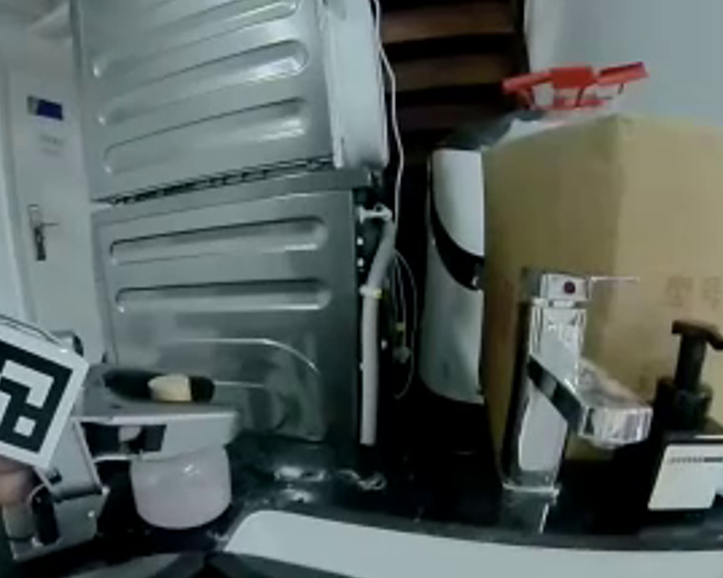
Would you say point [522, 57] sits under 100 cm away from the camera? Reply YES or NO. NO
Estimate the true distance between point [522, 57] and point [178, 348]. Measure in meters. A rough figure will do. Measured point to point, point [522, 57] and point [178, 348] are 2.09 m apart.
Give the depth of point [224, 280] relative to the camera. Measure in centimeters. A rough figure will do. Point [224, 280] is at a depth of 65 cm.
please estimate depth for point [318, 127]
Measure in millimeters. Seen from the camera, point [318, 127] lies at a depth of 606 mm.
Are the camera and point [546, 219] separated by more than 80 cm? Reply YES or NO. NO
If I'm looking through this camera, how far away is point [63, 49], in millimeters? Measured from the camera, point [63, 49] is 2025 mm away.
